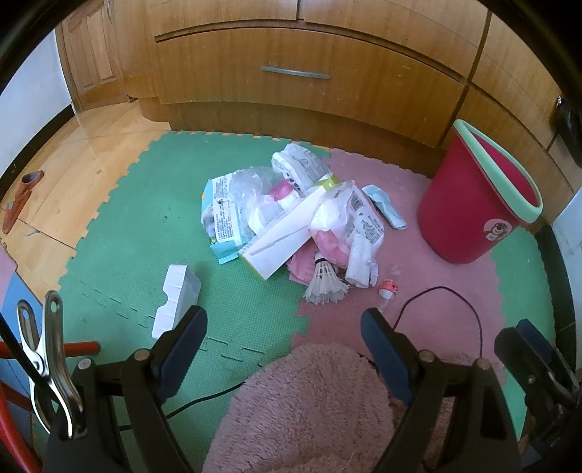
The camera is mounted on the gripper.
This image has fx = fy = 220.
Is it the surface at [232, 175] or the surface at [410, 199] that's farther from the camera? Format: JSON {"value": "surface at [410, 199]"}
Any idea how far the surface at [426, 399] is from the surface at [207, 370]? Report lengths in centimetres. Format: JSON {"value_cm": 32.9}
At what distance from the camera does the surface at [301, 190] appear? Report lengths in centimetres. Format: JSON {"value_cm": 39.5}
